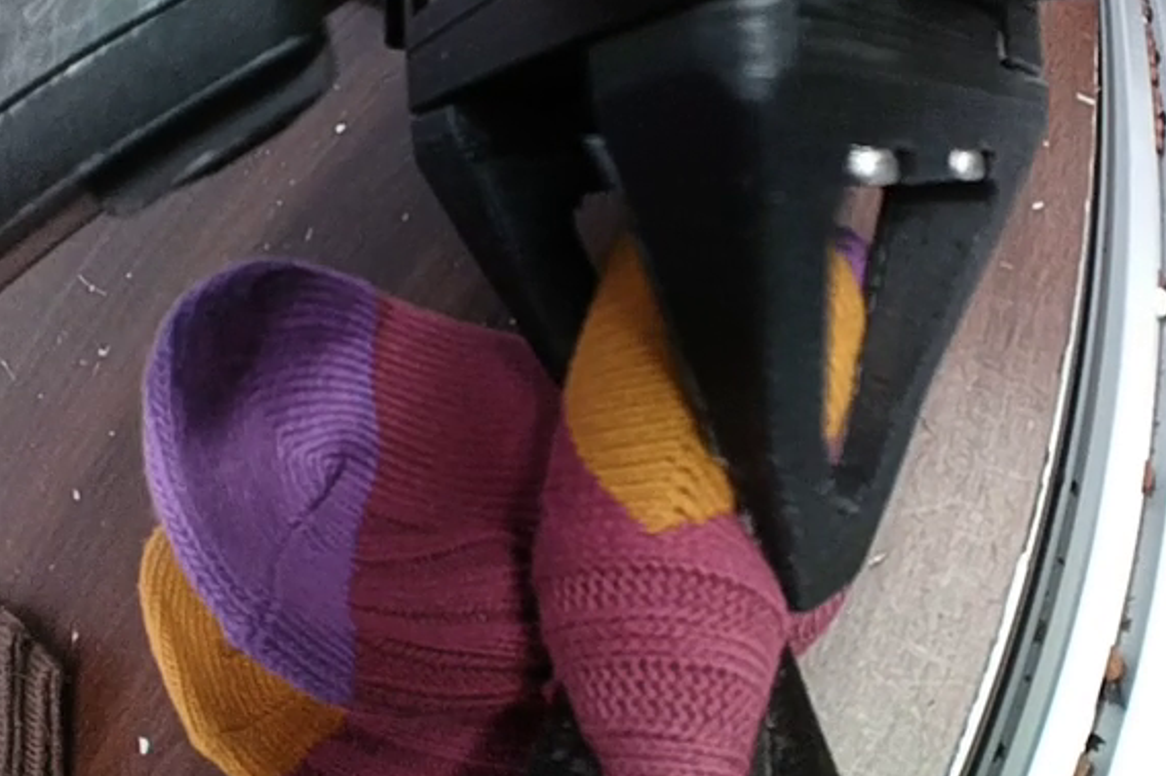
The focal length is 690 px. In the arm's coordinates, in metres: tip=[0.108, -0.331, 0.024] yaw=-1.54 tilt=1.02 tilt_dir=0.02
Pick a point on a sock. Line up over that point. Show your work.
Sock: pixel (662, 600)
Spot straight below the gripper: (679, 667)
Offset right in the picture ≈ -0.002 m
Offset up in the picture ≈ 0.005 m
Picture right, in the arm's axes = (cos(yaw), sin(yaw)) = (cos(-1.54), sin(-1.54)) = (0.031, -1.000)
Picture up, in the arm's axes = (-sin(yaw), cos(yaw)) = (1.000, 0.031)
Move = offset right × picture right + offset up × picture up = -0.002 × (0.031, -1.000) + 0.005 × (1.000, 0.031) = (0.005, 0.002) m
New position = tip + move = (0.108, -0.331) + (0.005, 0.002) = (0.113, -0.329) m
Distance to move = √(0.005² + 0.002²) = 0.005 m
Lined up to begin with (within 0.02 m)? 0.005 < 0.02, so yes
